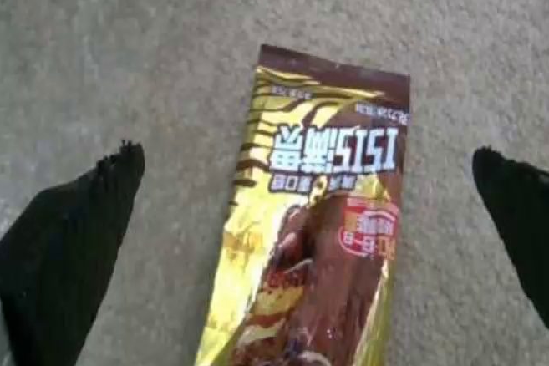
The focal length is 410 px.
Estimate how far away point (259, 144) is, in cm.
18.9
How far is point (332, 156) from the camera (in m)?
0.188
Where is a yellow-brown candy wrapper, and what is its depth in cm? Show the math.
Location: (292, 344)
Edges: (223, 235), (393, 272)
Span in pixels = √((393 − 223)² + (272 − 235)²) = 174 px
Real span ≈ 7.1 cm
Distance from the camera = focal length × real span ÷ span in pixels = 410 × 7.1 ÷ 174 = 16.7 cm
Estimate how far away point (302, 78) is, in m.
0.204
